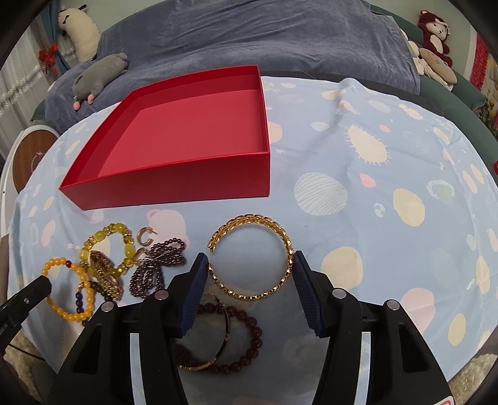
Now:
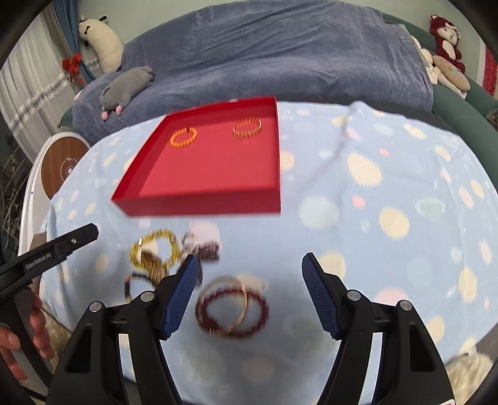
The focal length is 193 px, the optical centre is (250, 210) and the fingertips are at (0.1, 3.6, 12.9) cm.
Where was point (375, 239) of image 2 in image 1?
[392, 226]
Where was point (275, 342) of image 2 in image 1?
[275, 376]
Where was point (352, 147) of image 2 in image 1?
[350, 119]
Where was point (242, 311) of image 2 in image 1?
[224, 337]
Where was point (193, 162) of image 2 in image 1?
[160, 138]
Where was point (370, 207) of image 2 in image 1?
[382, 187]
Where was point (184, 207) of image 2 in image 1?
[145, 192]
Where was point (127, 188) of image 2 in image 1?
[81, 172]
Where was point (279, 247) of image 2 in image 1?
[270, 244]
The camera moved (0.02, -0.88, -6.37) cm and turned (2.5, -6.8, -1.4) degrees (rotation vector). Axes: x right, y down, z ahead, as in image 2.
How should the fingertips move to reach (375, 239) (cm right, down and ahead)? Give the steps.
Same point in image 1: (392, 226)
Lens distortion: too large to triangulate
Estimated depth ≈ 18.5 cm
Right of the camera ≈ 14.2 cm
Down from the camera ≈ 3.3 cm
Offset = (right, down, depth) − fingertips = (14.2, 3.3, 18.5) − (0.1, 3.6, 12.9) = (14.1, -0.3, 5.6) cm
If I closed now, would that point be between the fingertips? no
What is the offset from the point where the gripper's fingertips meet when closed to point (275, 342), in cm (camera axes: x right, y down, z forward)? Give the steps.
Same point in image 1: (275, 376)
Lens distortion: too large to triangulate
Estimated depth ≈ 14.7 cm
Right of the camera ≈ 2.4 cm
Down from the camera ≈ 12.2 cm
Offset = (right, down, depth) − fingertips = (2.4, 12.2, 14.7) − (0.1, 3.6, 12.9) = (2.3, 8.6, 1.8) cm
If I closed now, would that point be between the fingertips? no
